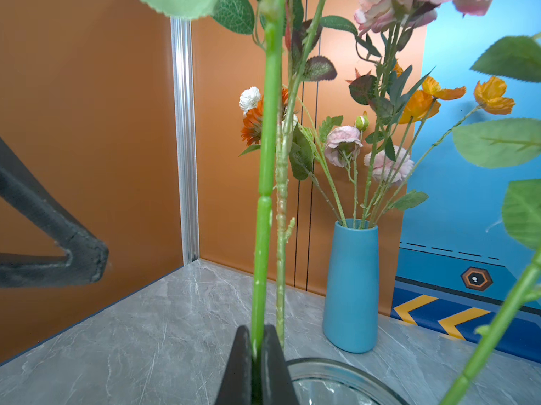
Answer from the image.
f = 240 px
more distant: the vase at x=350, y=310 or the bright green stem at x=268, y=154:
The vase
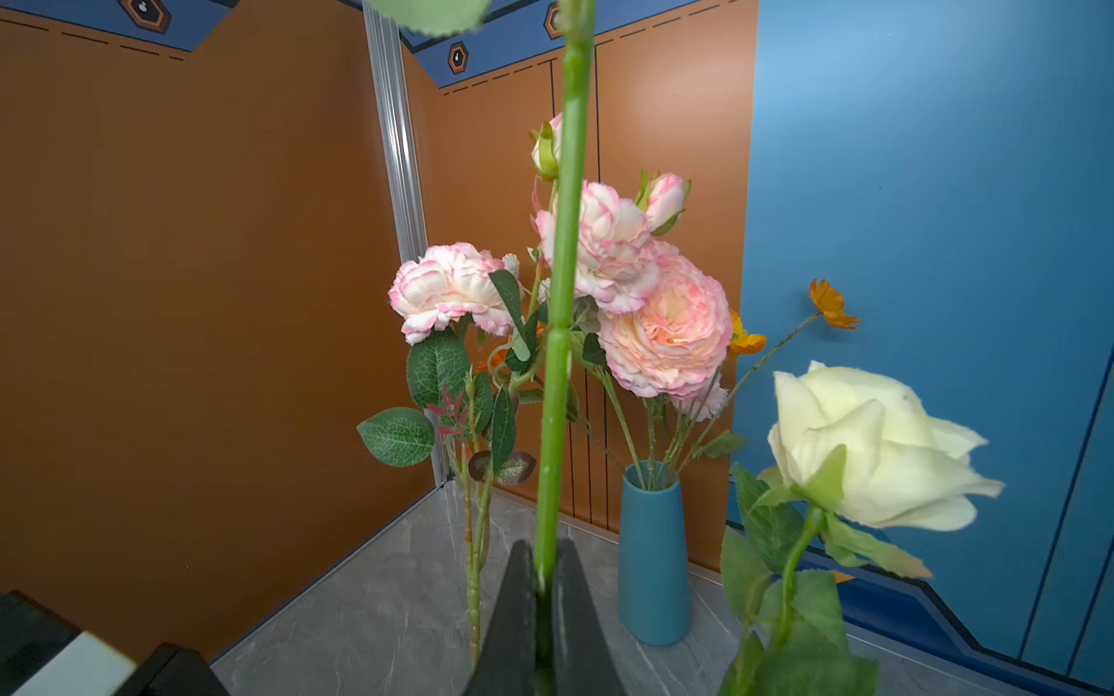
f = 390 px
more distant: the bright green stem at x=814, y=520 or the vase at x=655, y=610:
The vase
